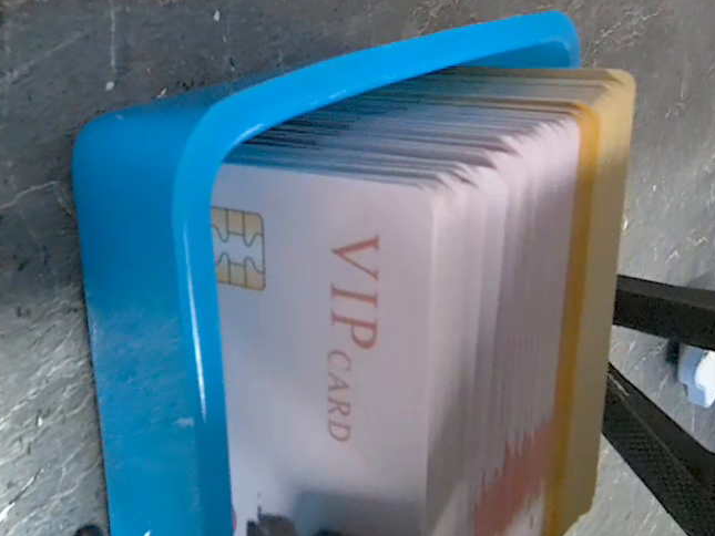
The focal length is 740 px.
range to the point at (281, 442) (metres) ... 0.116
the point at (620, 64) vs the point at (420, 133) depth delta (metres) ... 0.149
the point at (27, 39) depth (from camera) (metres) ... 0.099
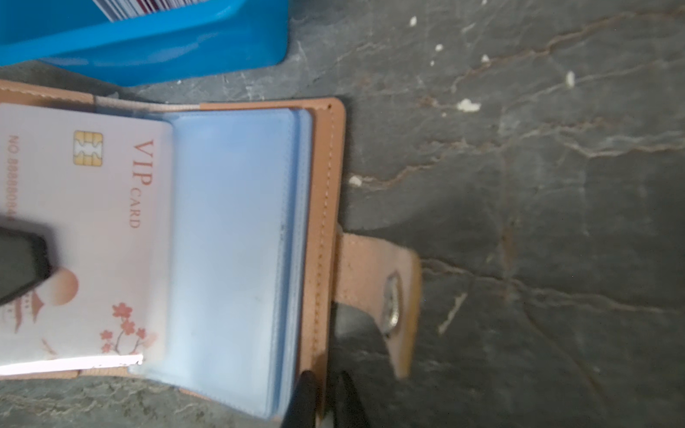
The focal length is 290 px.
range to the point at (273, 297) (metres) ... 0.095
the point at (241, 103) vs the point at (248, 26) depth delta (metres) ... 0.028
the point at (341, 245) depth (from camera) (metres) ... 0.098
